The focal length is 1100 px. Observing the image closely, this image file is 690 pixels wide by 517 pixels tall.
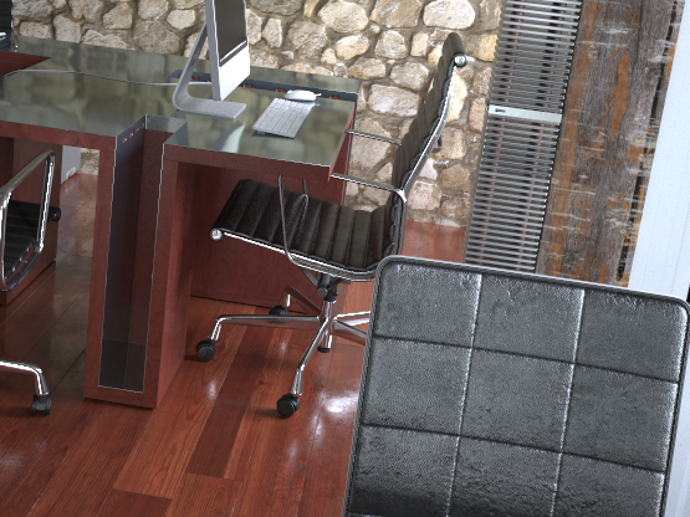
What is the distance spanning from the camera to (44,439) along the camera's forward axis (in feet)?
9.00

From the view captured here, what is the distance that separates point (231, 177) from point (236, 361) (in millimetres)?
639

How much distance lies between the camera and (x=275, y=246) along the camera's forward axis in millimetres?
2949

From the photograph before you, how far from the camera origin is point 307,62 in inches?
186

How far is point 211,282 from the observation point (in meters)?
3.72

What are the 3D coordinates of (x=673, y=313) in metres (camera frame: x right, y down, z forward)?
(0.44, 0.07, 1.51)

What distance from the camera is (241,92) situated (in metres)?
3.45

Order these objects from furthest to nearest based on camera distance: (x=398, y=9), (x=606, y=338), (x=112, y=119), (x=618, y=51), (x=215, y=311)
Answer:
(x=398, y=9) → (x=215, y=311) → (x=112, y=119) → (x=618, y=51) → (x=606, y=338)

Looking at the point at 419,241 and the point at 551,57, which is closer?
the point at 551,57

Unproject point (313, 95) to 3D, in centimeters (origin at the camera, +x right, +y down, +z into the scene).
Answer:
(-10, -52, 345)

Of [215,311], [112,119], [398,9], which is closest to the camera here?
[112,119]

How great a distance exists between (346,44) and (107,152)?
7.04 feet

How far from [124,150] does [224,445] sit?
80cm

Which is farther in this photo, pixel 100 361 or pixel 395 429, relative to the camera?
pixel 100 361

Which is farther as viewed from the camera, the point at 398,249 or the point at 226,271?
the point at 226,271

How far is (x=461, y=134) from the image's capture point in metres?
4.78

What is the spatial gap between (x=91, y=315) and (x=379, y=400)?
4.97 feet

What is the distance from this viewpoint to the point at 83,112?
293 centimetres

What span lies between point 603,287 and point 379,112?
3328 millimetres

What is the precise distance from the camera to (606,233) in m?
1.81

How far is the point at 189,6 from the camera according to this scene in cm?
469

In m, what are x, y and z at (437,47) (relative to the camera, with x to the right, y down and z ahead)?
(0.39, -0.90, 4.66)

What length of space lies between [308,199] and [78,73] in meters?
0.83
